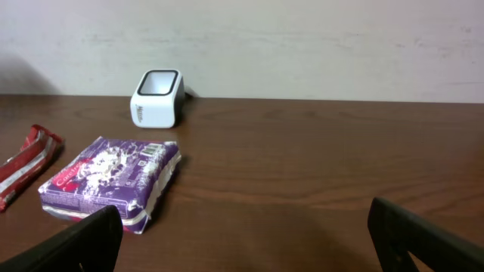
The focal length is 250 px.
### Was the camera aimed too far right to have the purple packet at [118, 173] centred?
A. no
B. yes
B

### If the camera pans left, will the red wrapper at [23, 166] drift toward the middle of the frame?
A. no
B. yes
B

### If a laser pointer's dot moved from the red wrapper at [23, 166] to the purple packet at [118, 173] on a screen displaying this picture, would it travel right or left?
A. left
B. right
B

